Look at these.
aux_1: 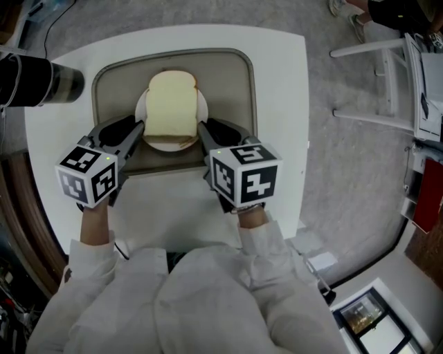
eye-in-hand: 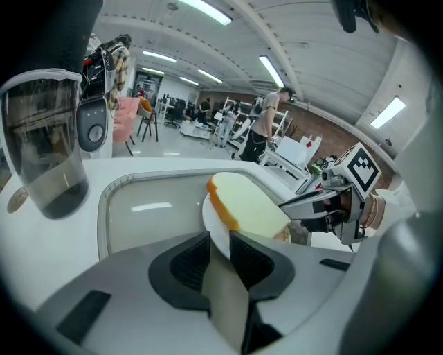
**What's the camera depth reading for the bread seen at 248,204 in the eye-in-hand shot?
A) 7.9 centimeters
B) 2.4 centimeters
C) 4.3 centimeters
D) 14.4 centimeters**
D

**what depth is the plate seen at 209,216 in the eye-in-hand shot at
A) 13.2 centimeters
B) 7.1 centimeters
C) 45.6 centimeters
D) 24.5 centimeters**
A

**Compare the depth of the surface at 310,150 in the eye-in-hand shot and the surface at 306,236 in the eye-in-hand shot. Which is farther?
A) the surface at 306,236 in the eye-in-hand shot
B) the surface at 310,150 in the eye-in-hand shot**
B

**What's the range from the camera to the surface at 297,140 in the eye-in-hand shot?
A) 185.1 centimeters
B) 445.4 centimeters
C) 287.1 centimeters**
C

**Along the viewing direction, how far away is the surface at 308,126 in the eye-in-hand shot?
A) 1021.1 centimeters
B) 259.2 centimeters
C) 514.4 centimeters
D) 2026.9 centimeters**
B

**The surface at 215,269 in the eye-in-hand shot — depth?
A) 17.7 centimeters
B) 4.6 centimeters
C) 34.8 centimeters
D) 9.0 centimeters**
D

